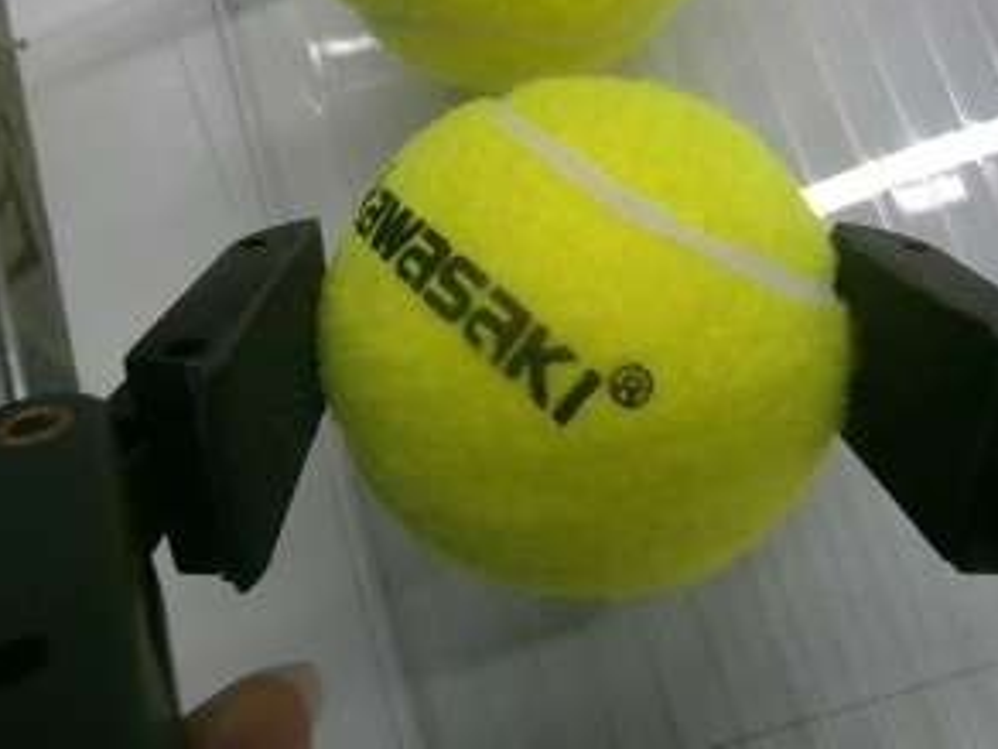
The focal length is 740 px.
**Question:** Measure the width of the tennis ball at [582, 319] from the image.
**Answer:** Approx. 7 cm

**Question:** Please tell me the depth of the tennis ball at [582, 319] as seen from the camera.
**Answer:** Approx. 8 cm

